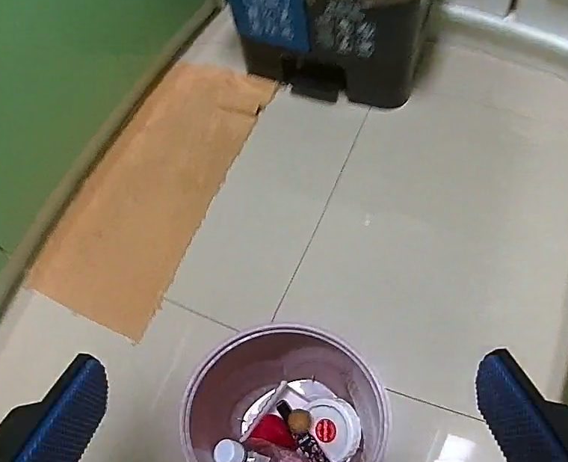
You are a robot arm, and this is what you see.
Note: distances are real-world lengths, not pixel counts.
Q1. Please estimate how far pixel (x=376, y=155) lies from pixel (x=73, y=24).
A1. The distance is about 59.3 centimetres.

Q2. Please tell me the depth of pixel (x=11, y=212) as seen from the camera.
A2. 70.2 centimetres.

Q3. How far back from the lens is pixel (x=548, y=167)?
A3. Maybe 76.4 centimetres.

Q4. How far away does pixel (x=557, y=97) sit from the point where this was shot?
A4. Its depth is about 84.4 centimetres.

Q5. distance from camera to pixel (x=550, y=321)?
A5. Around 63.0 centimetres.

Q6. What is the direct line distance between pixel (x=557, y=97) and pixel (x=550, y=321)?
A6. Around 51.3 centimetres.

